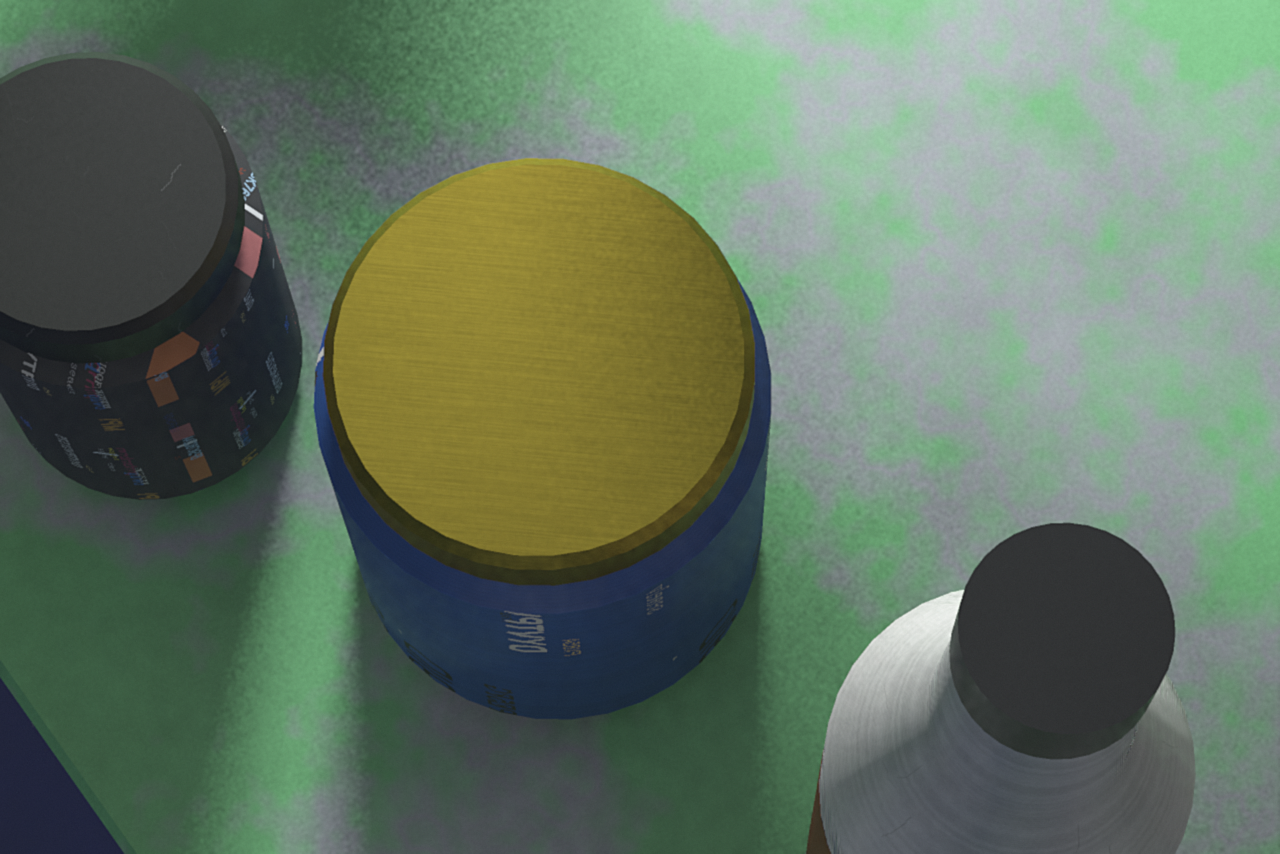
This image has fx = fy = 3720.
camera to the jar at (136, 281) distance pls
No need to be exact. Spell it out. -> six hundred sixty-five millimetres
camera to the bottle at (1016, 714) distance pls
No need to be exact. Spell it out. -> five hundred eight millimetres
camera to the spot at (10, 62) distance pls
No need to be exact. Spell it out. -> seven hundred eighty-seven millimetres
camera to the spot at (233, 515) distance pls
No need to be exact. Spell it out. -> seven hundred fifty-eight millimetres
